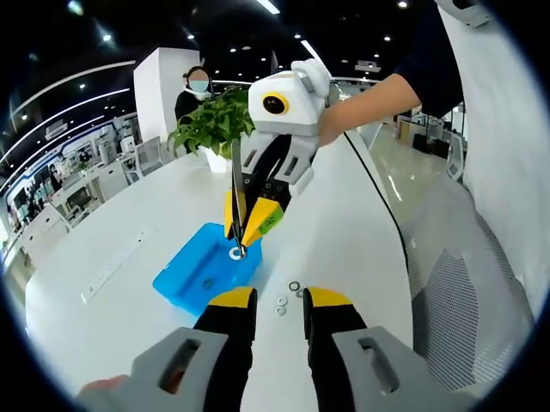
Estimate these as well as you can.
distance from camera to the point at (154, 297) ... 0.234m
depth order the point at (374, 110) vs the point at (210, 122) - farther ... The point at (210, 122)
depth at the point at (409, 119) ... 4.113m
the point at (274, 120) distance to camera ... 0.175m
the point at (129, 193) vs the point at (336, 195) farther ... The point at (129, 193)
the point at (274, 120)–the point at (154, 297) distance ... 0.334m
